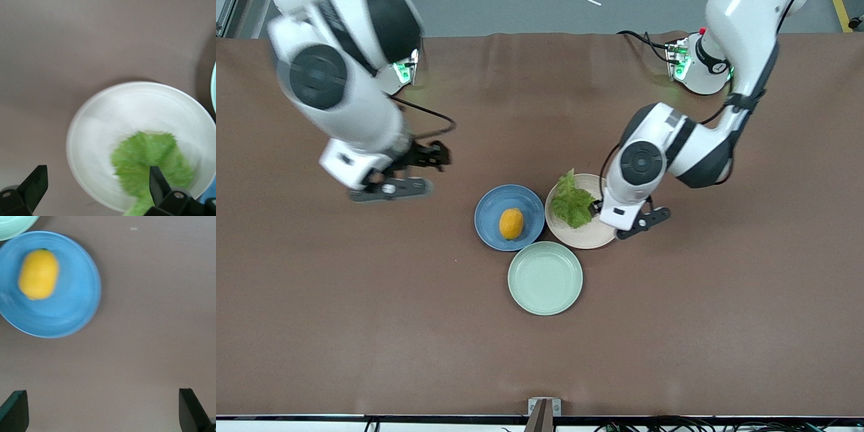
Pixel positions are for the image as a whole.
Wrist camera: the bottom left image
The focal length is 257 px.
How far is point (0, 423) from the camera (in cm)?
11.5
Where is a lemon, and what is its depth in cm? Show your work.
Position in the image: (38, 273)
Edge pixels: (31, 299), (46, 249)
Size in pixels = sqrt((46 - 31)^2 + (299 - 249)^2) = 52 px
True size: about 8.6 cm
Distance = focal length * true size / size in pixels = 257 * 8.6 / 52 = 42.5 cm
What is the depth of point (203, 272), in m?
0.470
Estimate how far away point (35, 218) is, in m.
0.416
